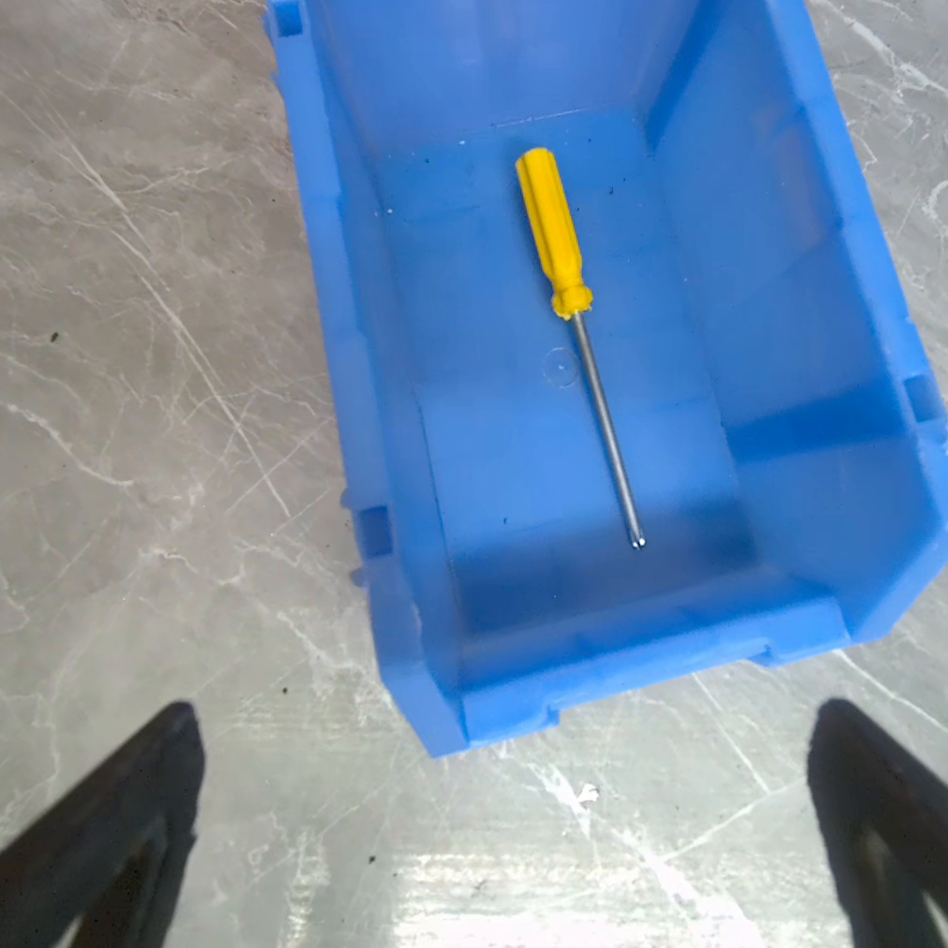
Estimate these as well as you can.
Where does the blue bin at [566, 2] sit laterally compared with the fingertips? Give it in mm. 22 mm to the right, more or less.
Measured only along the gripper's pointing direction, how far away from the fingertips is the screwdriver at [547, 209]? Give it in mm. 208 mm.
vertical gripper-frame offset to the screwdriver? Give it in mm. 29 mm up in the tool frame.
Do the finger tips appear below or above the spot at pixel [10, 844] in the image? The finger tips appear above the spot at pixel [10, 844] in the image.
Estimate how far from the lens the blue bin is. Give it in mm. It's 228 mm away.
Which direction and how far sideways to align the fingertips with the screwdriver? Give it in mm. 17 mm to the right, roughly.
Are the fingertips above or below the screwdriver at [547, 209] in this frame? In the frame, the fingertips are below the screwdriver at [547, 209].
